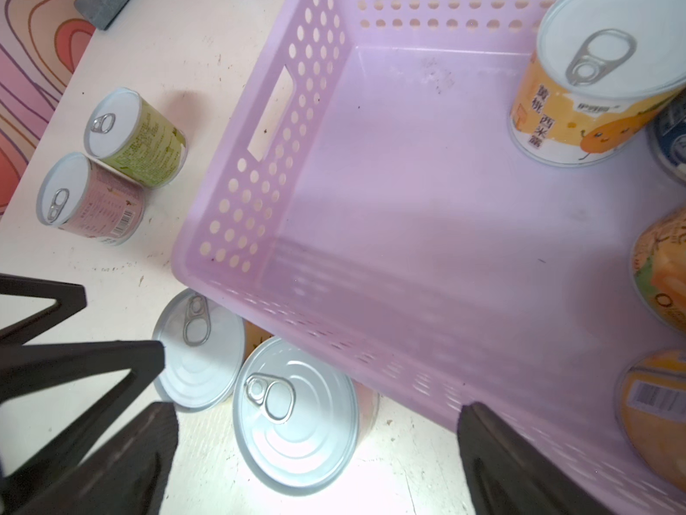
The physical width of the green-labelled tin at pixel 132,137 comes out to 7.0 centimeters.
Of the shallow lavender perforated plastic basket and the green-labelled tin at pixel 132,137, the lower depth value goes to the shallow lavender perforated plastic basket.
